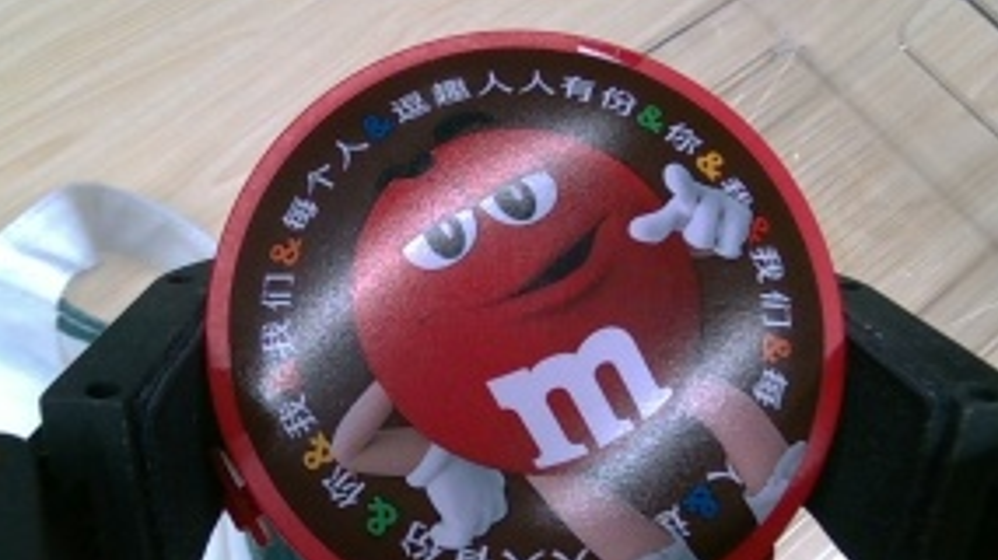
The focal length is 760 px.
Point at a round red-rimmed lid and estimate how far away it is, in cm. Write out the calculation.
Location: (523, 306)
Endpoints: (211, 341), (842, 341)
Size in pixels = 842 - 211 = 631 px
True size ≈ 7.0 cm
Depth = focal length * true size / size in pixels = 760 * 7.0 / 631 = 8.4 cm
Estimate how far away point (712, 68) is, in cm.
33.6
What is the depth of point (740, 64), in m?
0.337
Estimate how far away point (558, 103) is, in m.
0.089
